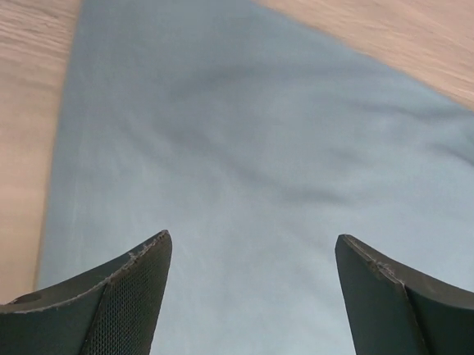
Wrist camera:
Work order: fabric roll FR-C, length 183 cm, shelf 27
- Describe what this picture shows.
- A blurry greyish-blue cloth lies spread on a light wooden surface, with two dark gripper fingers at the bottom of the view.
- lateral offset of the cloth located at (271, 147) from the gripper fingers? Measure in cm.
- right 1.0 cm
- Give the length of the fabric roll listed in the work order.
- 183 cm
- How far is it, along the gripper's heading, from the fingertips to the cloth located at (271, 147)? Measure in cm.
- 9.9 cm
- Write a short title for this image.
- Gripper above a blue-grey cloth
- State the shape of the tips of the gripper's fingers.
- Rounded and tapered
